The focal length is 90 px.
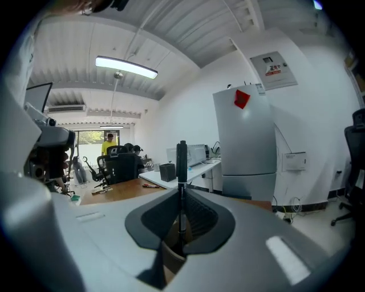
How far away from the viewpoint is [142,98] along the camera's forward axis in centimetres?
237.2

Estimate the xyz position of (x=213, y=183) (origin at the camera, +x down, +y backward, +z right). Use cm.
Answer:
(67.5, -141.4, 52.8)

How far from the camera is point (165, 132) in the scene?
2.512 meters

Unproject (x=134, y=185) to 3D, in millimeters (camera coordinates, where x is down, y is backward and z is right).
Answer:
(325, -613, -405)

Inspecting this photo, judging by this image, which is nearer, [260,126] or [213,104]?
[260,126]

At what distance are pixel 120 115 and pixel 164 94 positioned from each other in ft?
7.563

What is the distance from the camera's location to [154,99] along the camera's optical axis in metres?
2.582

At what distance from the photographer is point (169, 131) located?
236.2cm

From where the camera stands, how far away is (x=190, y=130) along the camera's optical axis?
6.148 feet

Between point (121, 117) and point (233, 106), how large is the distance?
4.304m

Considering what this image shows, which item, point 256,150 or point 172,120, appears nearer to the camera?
point 256,150

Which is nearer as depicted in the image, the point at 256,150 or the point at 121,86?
the point at 256,150

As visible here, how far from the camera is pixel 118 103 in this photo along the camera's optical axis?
2.563 m

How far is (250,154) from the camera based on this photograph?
636mm

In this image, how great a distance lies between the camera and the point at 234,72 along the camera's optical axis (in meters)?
1.110

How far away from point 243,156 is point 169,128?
78.99 inches

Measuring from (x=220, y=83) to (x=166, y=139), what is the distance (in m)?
1.914
